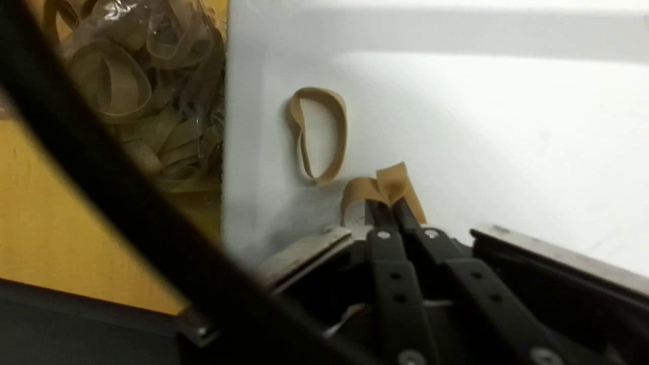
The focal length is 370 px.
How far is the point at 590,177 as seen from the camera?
0.588ft

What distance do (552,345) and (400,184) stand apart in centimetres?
10.2

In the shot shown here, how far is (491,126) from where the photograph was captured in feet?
0.599

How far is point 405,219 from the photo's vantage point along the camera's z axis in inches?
5.65

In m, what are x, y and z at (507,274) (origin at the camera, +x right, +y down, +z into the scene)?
(0.055, 0.028, 0.113)

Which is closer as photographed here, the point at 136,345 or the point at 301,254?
the point at 301,254

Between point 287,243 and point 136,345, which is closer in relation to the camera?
point 287,243

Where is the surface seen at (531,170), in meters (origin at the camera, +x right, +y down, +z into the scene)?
(0.102, -0.007, 0.184)

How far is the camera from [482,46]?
0.577 feet

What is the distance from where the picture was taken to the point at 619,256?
18.4 cm

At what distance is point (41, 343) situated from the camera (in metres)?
0.461

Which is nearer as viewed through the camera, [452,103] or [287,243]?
[452,103]

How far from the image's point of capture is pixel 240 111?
0.661ft

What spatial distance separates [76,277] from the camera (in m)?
0.442

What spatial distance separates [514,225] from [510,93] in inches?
2.62

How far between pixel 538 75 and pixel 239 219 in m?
0.171

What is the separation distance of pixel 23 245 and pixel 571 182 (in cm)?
55.4

